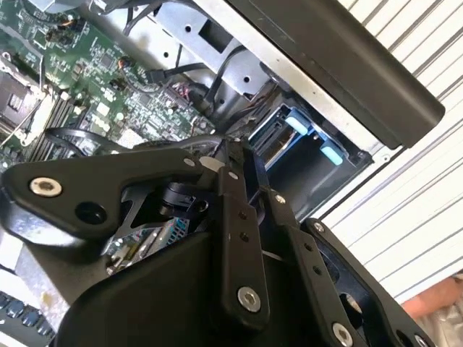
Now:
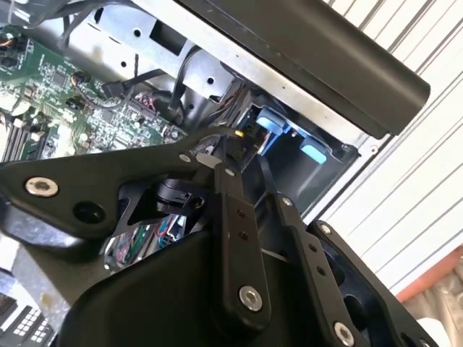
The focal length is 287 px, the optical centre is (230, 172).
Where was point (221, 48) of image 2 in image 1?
[265, 52]
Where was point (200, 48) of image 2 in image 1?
[244, 49]
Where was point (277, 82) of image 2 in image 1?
[309, 87]
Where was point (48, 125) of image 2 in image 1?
[90, 101]
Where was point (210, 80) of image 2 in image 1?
[246, 79]
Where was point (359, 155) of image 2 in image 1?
[373, 162]
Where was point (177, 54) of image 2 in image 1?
[220, 52]
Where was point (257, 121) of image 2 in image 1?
[286, 120]
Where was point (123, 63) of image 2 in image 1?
[165, 54]
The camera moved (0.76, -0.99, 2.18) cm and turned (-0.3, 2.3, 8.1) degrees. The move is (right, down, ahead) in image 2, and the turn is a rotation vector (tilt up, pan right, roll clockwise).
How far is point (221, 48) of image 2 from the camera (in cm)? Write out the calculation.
Match in image 1: (265, 52)
Lens distortion: small
With the camera's turn undone = (265, 52) rotated by (0.3, -2.3, -8.1) degrees = (236, 48)
Disparity in x = 236 - 221 = 15 px
Pixels from centre = 236 - 230 = 6 px
Depth = (focal length * move right - pixels from centre * move ahead) / disparity = (287 * 0.76 - 6 * 2.18) / 15 = (218.12 - 13.08) / 15 = 205.04 / 15 = 13.7 cm
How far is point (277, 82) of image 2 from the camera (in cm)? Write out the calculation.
Match in image 1: (309, 87)
Lens distortion: small
With the camera's turn undone = (309, 87) rotated by (0.3, -2.3, -8.1) degrees = (284, 77)
Disparity in x = 284 - 277 = 7 px, too small to triangulate
Depth by eye ~ 14.4 cm
